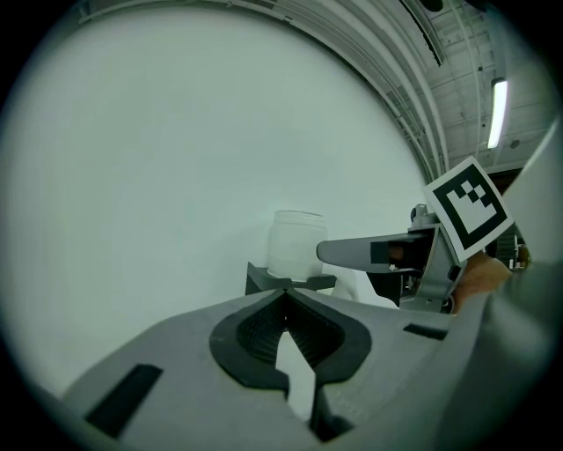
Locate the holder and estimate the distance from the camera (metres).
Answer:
(263, 280), 0.157 metres

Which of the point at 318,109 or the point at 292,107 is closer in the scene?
the point at 292,107

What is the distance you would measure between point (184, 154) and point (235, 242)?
0.179 meters

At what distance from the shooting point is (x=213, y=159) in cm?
20.6

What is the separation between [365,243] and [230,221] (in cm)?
19.8

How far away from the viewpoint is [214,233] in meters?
0.204

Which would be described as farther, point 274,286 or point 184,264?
point 184,264

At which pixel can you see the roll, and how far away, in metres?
[295, 243], 0.189 metres

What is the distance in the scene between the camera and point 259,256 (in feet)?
0.778

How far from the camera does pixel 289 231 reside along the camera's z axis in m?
0.192

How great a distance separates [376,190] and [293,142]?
1.328 ft

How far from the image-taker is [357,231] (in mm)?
384

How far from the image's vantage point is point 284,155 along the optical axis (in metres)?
0.273

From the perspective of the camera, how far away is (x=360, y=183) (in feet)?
1.345

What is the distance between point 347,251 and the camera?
0.437 feet

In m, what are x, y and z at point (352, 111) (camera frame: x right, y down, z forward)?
(0.326, -0.531, 0.466)

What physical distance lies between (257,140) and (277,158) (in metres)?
0.056

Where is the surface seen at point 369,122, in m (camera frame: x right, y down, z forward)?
(0.486, -0.568, 0.551)
